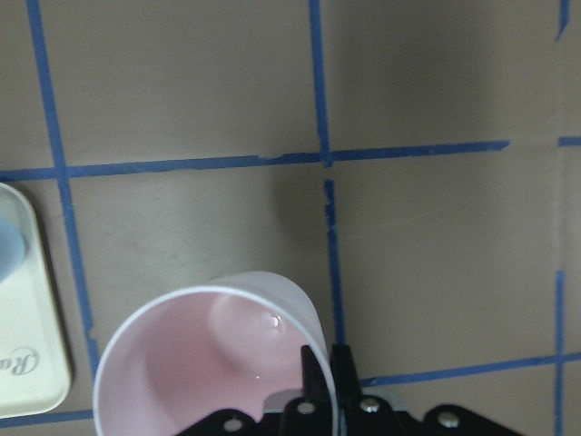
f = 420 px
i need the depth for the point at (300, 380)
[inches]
8.4 inches
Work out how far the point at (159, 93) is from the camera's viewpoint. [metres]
0.372 metres
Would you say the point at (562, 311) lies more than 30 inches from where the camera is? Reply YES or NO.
NO
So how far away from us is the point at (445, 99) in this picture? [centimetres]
40.2 centimetres
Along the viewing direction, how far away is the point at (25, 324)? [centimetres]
38.9 centimetres
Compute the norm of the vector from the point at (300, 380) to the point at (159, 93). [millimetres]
278 millimetres
